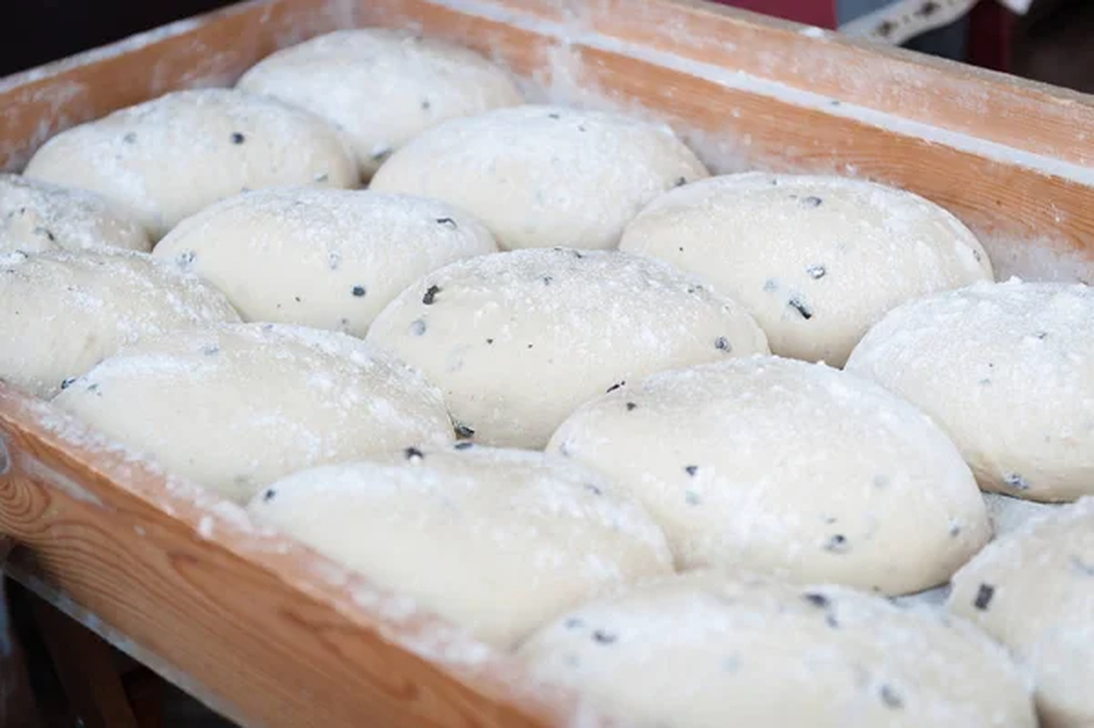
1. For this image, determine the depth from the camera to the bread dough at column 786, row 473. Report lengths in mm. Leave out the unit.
805
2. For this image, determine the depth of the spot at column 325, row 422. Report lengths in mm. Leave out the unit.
854
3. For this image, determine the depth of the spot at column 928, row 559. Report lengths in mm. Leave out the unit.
809
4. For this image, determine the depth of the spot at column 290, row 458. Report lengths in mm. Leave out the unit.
841
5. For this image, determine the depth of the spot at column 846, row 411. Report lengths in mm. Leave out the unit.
832
